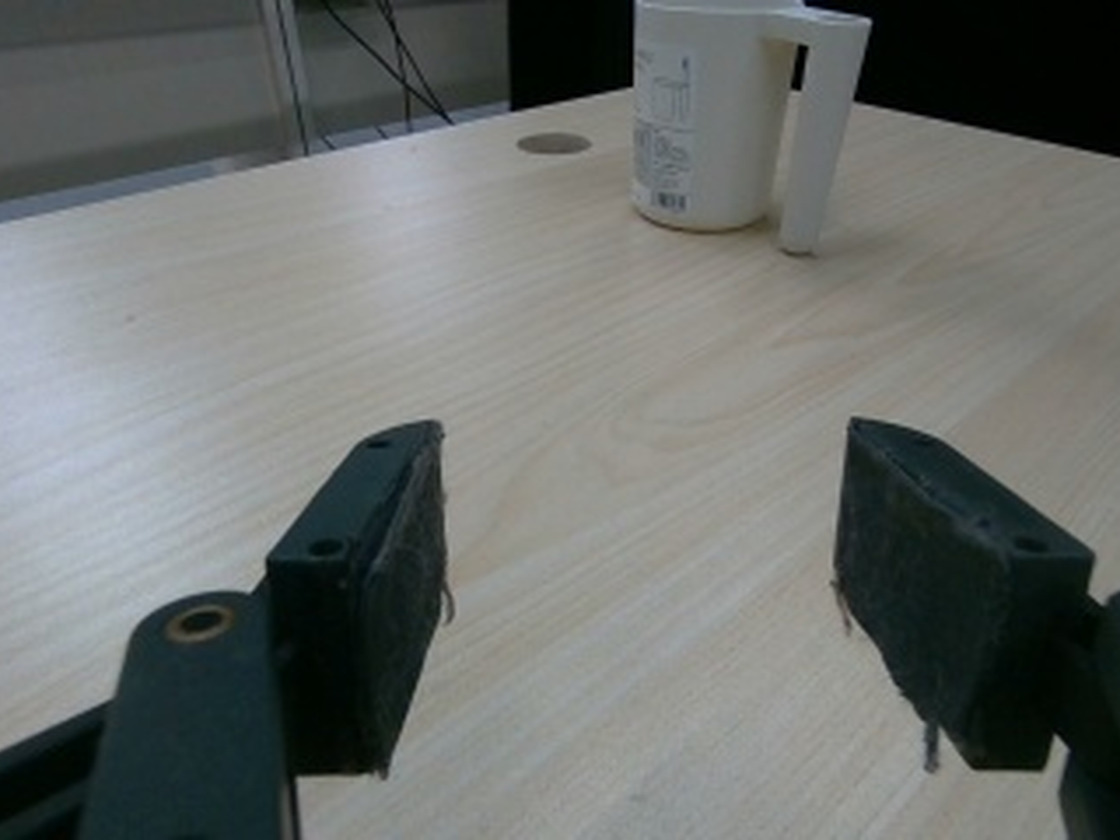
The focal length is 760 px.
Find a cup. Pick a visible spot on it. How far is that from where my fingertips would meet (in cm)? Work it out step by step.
Where the fingertips would meet: at (649, 471), depth ≈ 11.4 cm
Cup: at (719, 106), depth ≈ 33.2 cm
Forward = object depth − fingertip depth = 33.2 − 11.4 = 21.8 cm
Right of the fingertips ≈ 4.9 cm
Down from the fingertips ≈ -14.5 cm
Straight-line distance = √(forward² + right² + down²) = √(21.8² + 4.9² + (-14.5)²) = 26.6 cm
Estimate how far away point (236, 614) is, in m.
0.07
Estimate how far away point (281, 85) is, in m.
1.42
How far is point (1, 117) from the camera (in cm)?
116.4
